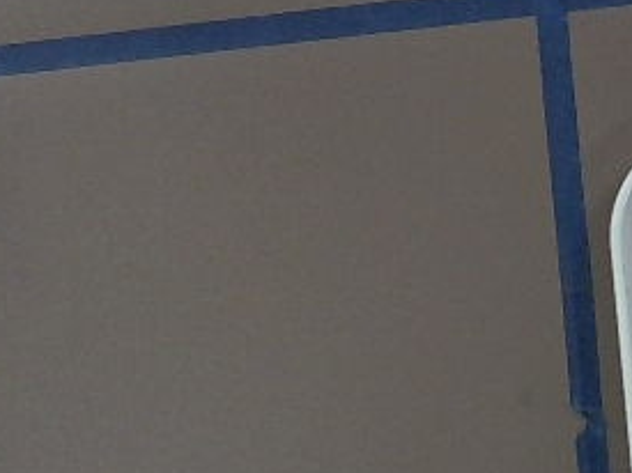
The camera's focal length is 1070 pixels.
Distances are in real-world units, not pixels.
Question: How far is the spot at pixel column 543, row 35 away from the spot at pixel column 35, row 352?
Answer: 19.7cm

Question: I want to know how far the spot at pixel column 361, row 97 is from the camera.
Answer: 34.7cm

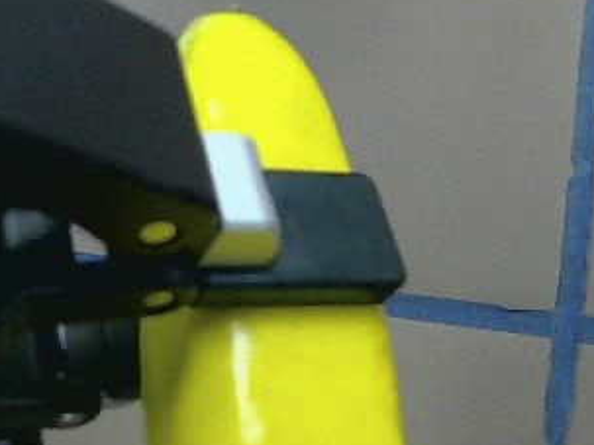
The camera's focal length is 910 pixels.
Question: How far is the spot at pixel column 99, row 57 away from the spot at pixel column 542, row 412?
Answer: 26.5cm

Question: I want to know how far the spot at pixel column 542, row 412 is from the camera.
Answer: 33.7cm

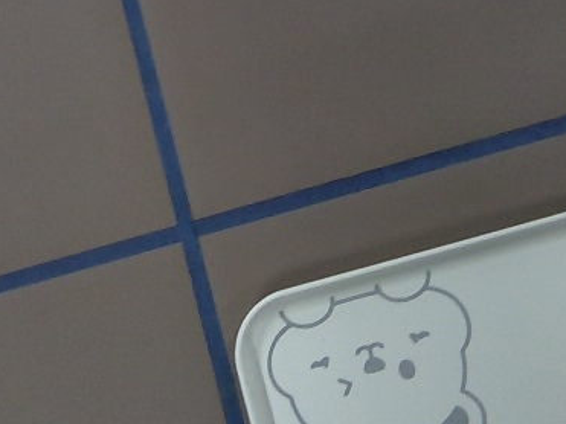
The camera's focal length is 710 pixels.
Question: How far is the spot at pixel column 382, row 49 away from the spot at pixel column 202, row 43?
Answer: 10.4cm

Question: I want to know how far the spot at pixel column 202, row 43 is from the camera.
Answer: 40.7cm

